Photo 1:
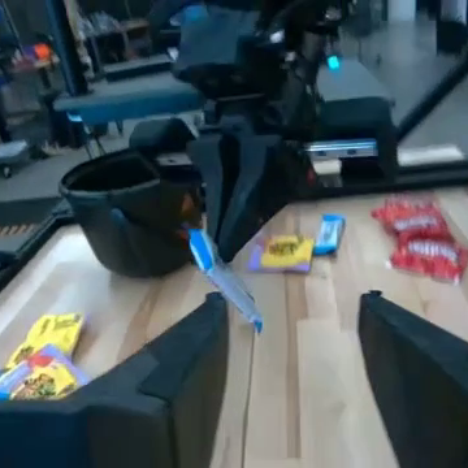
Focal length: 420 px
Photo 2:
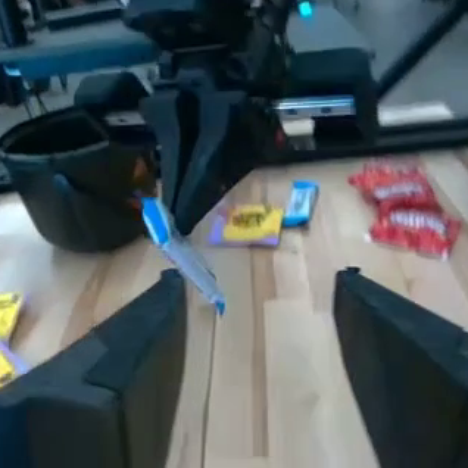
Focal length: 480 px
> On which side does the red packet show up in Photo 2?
Right
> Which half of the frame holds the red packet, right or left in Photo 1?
Right
